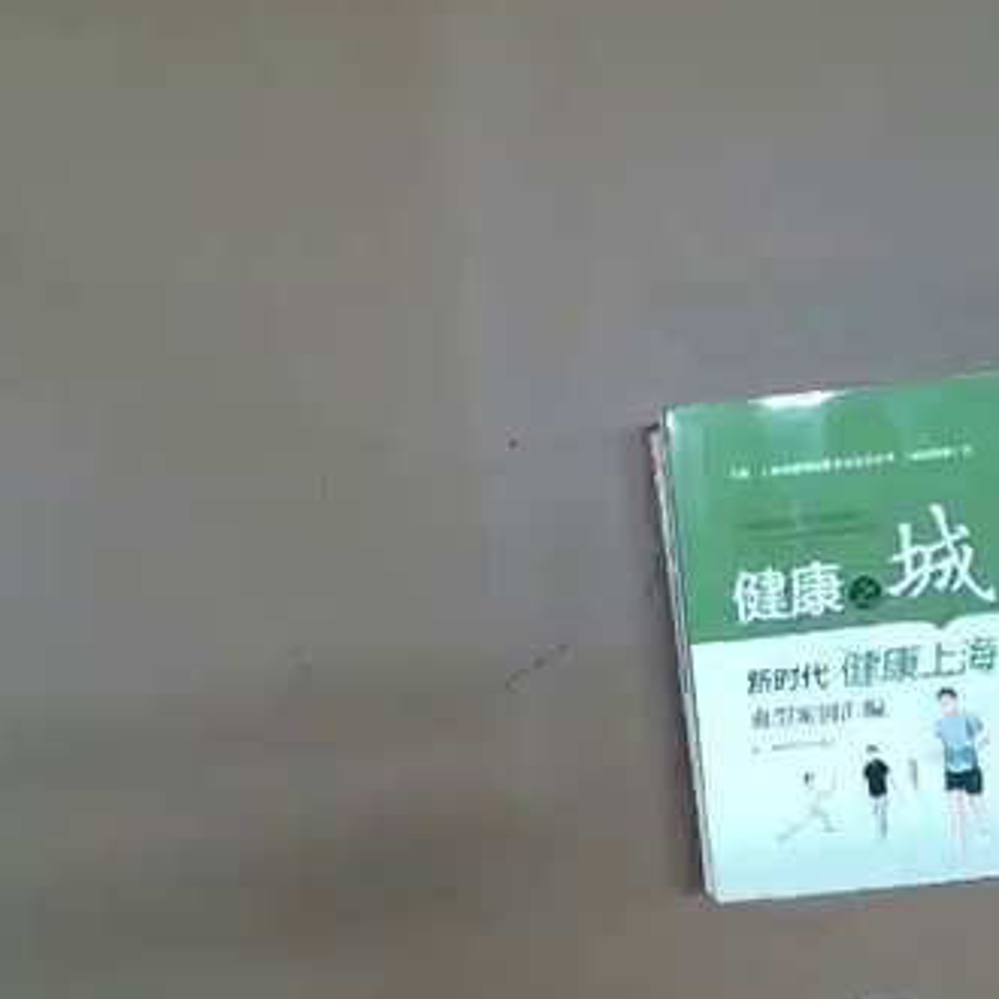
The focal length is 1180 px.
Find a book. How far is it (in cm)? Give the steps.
Pixel: (852, 534)
Endpoints: (837, 392), (886, 886)
Span in the image = √((886 - 837)² + (886 - 392)²) = 496 px
True span ≈ 23.8 cm
Depth = focal length · true span / span in the image = 1180 · 23.8 / 496 = 56.6 cm
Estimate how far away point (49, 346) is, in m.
0.591
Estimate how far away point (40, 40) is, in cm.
58.3
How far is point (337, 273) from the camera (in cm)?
59.0
